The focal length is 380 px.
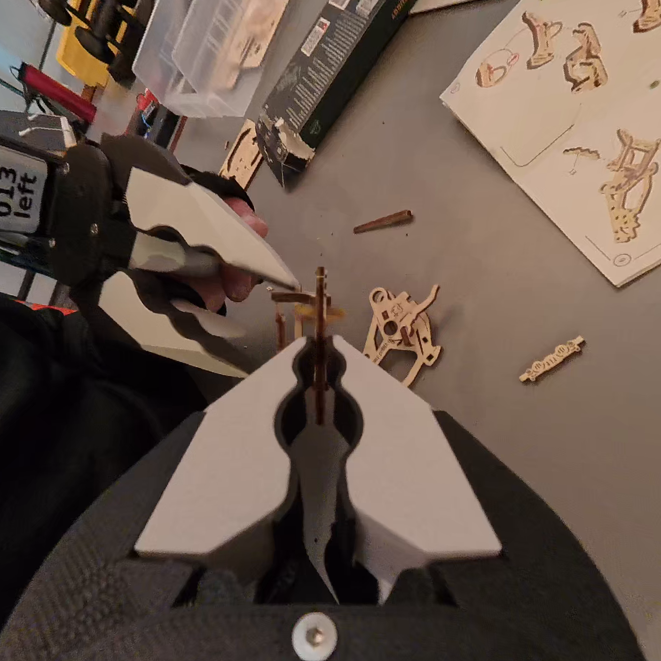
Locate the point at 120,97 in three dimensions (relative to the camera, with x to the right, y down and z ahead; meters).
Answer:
(-0.615, -0.666, 1.183)

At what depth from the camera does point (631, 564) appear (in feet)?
0.470

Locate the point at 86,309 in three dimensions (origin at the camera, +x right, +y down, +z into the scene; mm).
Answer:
(-131, -9, 204)

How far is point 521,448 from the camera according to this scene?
183 mm

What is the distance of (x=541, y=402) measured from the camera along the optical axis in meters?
0.185

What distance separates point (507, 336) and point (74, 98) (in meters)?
1.724

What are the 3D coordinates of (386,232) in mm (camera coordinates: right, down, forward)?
(41, -69, 293)

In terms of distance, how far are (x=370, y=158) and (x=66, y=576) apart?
0.335m

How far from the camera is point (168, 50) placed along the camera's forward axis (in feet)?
2.032

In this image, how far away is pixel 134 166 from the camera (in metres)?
0.186

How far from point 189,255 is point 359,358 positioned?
147 millimetres

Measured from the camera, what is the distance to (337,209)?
341 millimetres

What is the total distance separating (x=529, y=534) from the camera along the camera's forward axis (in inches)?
2.50

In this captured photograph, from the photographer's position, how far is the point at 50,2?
39.17 inches

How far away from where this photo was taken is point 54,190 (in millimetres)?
213
